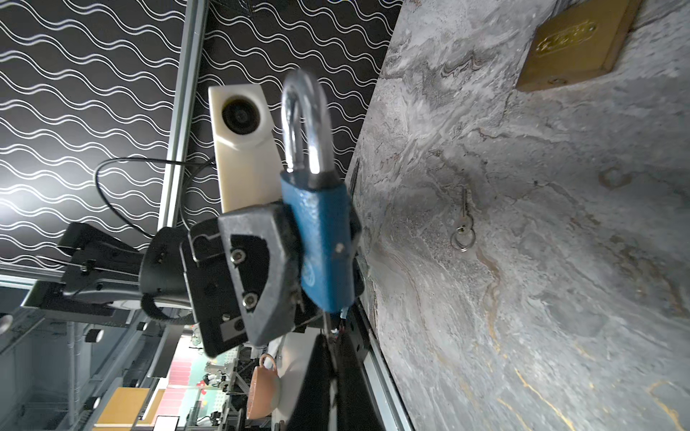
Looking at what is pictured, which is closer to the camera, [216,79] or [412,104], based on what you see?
[412,104]

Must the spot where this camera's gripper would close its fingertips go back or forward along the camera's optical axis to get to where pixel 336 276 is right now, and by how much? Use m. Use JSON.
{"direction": "back", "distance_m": 0.027}

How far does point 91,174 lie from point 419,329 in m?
0.711

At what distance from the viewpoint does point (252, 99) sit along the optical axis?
150mm

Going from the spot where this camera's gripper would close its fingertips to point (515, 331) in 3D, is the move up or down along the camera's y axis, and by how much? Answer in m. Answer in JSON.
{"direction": "down", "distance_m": 0.029}

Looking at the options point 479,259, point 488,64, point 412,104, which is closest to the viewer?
point 479,259

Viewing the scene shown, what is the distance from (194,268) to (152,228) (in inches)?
23.53

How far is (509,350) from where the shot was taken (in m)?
0.169

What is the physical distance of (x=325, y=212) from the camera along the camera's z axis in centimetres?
6.3

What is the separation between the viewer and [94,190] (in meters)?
0.545

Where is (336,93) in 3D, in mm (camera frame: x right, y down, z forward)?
(10, -268, 593)

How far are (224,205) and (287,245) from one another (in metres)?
0.096

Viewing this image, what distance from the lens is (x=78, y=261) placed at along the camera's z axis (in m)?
0.259

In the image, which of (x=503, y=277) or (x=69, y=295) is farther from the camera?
(x=69, y=295)

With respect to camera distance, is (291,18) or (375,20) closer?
(291,18)

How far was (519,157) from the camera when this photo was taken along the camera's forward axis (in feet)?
0.634

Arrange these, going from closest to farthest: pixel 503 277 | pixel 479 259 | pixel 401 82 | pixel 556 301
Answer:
pixel 556 301 → pixel 503 277 → pixel 479 259 → pixel 401 82

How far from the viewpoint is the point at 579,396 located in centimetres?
13.2

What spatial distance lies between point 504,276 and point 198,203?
0.630 m

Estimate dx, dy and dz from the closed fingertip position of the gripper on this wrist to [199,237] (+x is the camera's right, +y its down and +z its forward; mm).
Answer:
(-71, -36, 35)

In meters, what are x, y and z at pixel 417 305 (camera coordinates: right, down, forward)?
(0.093, 0.099, 0.264)

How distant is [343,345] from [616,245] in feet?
0.528

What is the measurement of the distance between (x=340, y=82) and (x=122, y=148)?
513mm

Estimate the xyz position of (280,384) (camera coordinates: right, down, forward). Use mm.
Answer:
(-150, 474, 698)

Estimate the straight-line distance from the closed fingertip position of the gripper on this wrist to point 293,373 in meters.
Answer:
0.648

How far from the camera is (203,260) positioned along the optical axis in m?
0.128

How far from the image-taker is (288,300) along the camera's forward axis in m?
0.090
